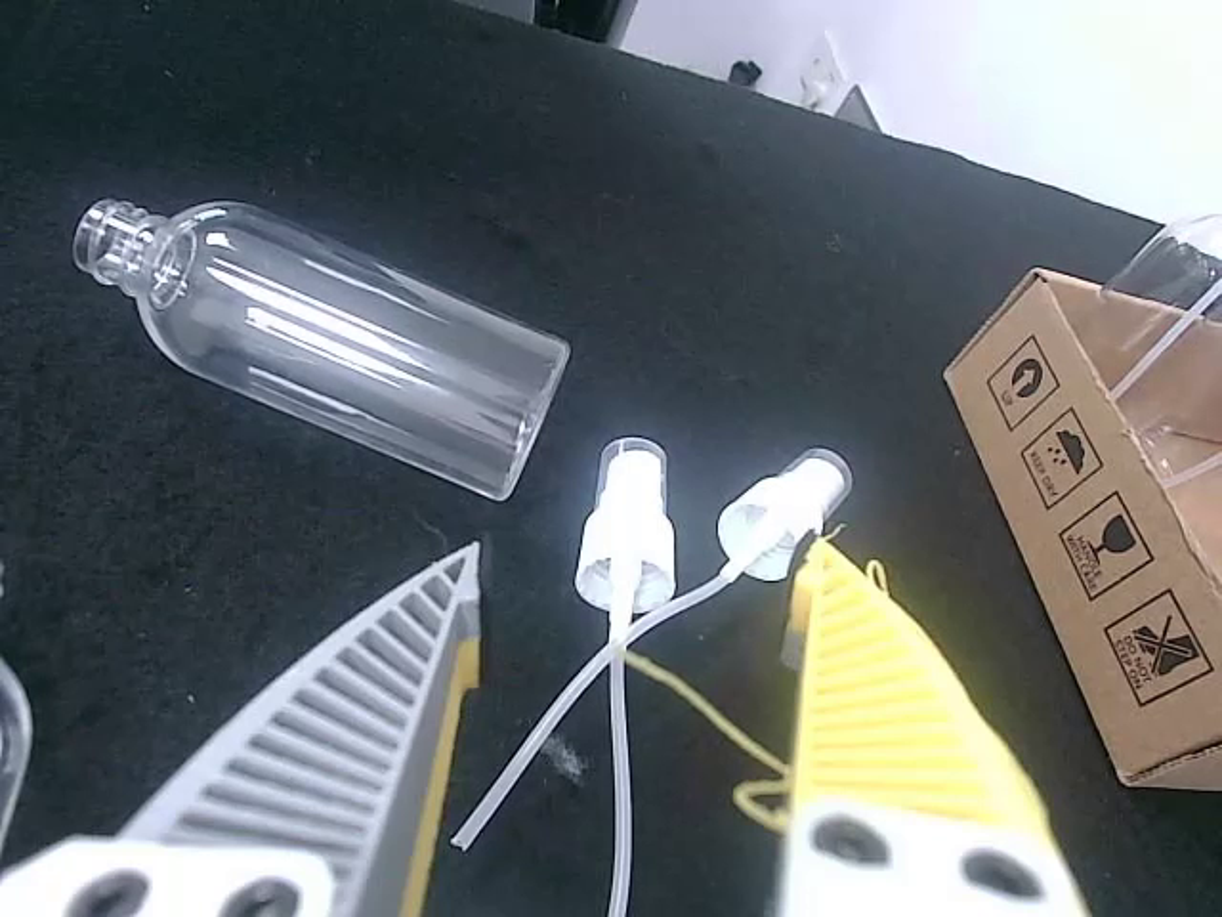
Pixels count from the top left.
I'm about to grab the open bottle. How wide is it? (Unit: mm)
I'd say 45 mm.
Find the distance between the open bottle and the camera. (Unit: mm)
205 mm, roughly.
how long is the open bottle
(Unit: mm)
Roughly 122 mm.
